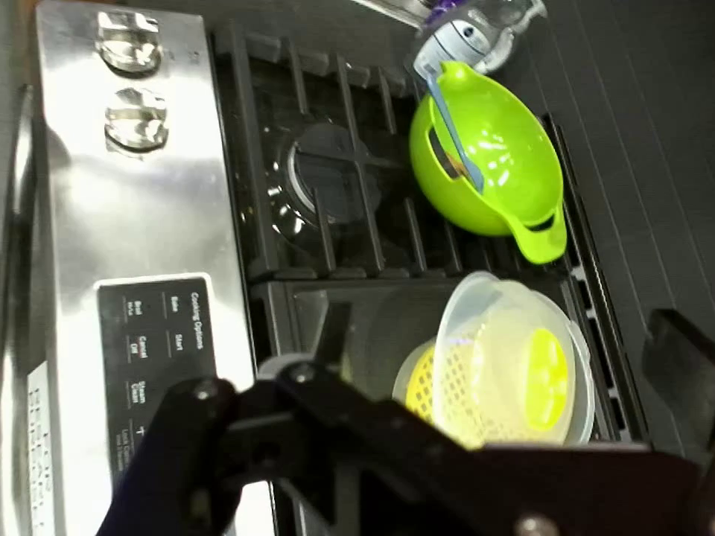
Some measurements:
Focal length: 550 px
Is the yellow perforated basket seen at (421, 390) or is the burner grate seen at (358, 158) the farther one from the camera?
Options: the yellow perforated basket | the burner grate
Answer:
the burner grate
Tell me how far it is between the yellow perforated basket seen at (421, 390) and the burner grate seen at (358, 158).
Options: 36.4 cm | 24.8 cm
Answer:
24.8 cm
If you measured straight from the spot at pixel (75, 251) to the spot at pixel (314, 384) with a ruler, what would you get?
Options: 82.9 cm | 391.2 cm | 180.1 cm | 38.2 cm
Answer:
38.2 cm
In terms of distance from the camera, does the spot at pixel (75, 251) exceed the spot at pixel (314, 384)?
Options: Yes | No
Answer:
Yes
